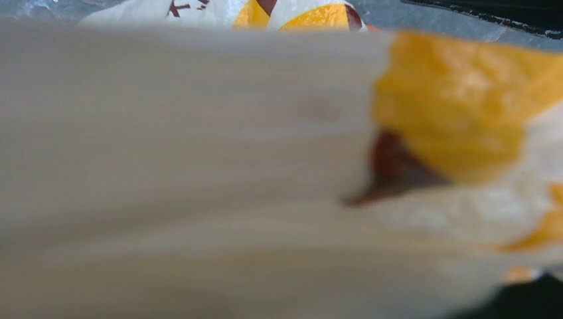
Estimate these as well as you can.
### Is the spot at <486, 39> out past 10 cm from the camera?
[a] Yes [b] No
a

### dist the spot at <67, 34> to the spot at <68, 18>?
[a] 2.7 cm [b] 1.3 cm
b

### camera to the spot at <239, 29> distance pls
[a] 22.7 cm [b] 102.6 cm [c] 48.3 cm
a

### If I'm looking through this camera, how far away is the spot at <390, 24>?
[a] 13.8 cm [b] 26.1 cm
b

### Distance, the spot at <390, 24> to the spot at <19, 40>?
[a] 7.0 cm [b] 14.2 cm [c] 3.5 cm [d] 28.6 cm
d

